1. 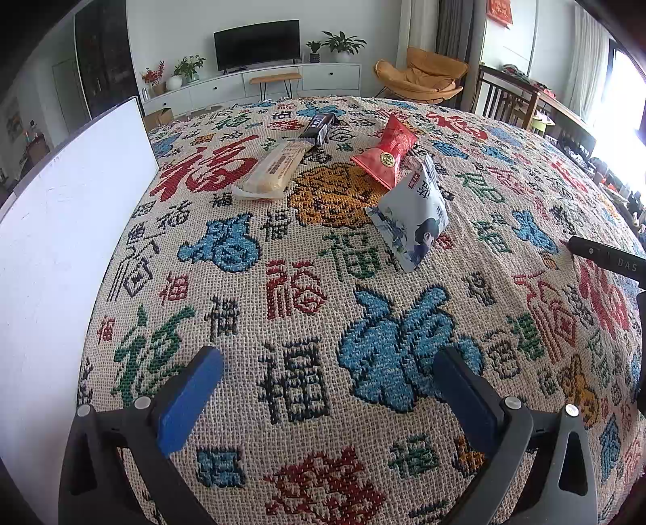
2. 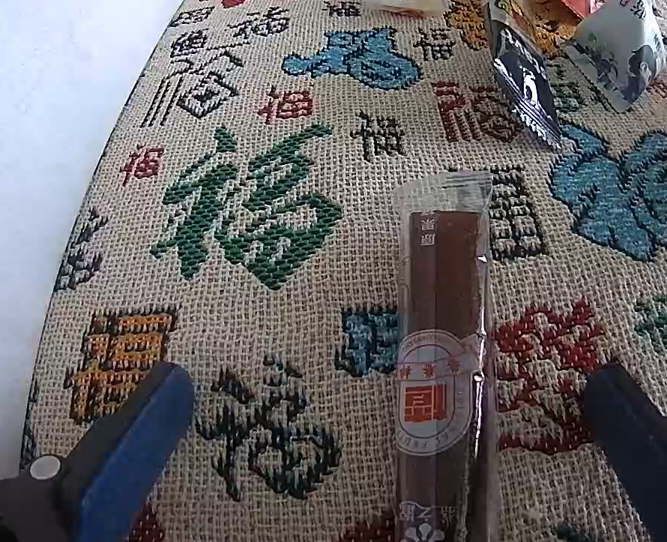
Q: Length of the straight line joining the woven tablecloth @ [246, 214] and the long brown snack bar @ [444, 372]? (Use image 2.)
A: ~0.087 metres.
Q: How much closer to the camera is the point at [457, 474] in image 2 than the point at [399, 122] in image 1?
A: 0.152 metres.
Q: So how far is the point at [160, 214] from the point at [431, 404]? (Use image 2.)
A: ~0.112 metres.
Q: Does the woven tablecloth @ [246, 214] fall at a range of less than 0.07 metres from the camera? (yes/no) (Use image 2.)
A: No.
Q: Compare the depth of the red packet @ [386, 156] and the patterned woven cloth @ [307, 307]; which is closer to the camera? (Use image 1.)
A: The patterned woven cloth.
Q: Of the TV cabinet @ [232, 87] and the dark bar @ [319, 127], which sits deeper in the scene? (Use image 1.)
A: The TV cabinet.
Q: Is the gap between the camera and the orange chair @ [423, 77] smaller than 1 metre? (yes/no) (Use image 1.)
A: No.
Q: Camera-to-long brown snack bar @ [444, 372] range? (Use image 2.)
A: ~0.088 metres.
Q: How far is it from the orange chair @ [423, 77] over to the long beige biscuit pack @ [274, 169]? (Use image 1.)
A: ~2.281 metres.
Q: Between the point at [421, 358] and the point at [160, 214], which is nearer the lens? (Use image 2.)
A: The point at [421, 358].
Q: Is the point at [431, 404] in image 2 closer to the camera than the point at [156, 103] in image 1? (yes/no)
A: Yes.
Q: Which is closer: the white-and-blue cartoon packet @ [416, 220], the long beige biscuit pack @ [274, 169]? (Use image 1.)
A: The white-and-blue cartoon packet.
